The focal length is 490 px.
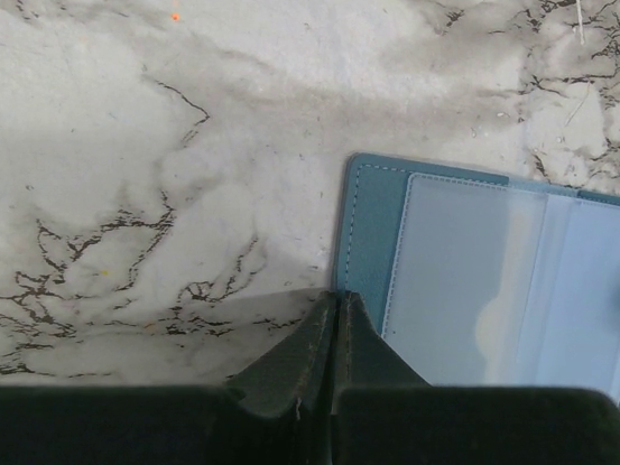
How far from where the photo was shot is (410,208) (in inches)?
6.14

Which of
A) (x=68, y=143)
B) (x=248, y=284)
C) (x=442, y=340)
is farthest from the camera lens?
(x=442, y=340)

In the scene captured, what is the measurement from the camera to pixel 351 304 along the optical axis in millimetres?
128

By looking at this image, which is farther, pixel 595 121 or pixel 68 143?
pixel 595 121

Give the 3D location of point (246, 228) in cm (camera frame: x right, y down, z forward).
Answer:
(-1.7, -0.1, 13.9)

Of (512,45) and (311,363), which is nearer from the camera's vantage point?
(311,363)

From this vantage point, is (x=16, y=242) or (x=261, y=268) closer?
(x=16, y=242)

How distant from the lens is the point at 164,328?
13.6 centimetres

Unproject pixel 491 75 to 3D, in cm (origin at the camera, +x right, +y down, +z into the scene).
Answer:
(6.1, -5.3, 15.9)

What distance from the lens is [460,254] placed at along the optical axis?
167 mm

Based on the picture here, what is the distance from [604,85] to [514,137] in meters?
0.050

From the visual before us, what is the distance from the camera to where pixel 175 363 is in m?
0.139

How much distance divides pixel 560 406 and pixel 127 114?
0.118 m

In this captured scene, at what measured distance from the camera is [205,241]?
0.446 feet

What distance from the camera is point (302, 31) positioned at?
0.440 ft

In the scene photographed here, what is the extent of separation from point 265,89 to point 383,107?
3.7 cm

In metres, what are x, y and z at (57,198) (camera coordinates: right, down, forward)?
(-0.059, -0.008, 0.122)

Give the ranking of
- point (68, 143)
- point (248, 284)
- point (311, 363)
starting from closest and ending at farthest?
point (311, 363) → point (68, 143) → point (248, 284)

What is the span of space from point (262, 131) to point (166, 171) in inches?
1.08

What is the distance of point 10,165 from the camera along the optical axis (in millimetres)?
117

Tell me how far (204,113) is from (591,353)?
0.621 ft

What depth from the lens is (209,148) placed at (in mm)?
131

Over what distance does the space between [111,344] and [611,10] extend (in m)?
0.205
